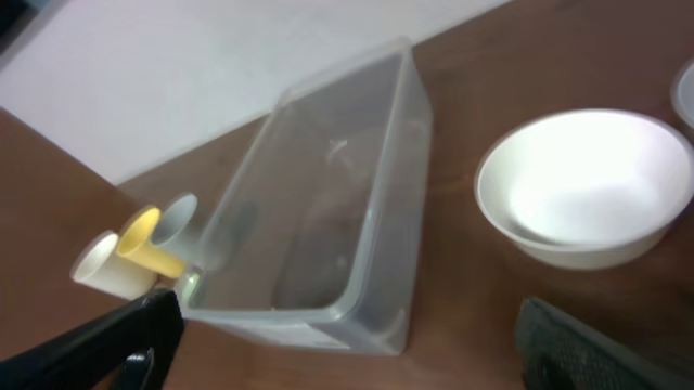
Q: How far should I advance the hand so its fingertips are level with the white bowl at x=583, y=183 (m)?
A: 0.172
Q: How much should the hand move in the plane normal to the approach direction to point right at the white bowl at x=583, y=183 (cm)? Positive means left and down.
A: -18.0, 3.1
